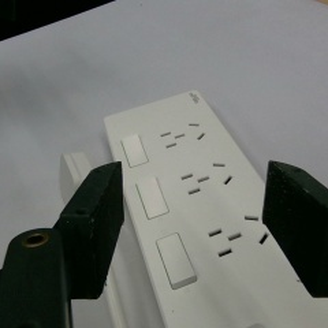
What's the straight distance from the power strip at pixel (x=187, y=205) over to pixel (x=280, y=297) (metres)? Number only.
0.069
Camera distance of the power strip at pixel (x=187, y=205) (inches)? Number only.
7.1
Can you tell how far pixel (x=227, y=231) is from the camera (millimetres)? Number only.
166
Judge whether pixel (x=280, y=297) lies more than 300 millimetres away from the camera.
no
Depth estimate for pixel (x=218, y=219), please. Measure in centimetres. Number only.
17.2
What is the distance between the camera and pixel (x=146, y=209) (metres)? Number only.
0.182
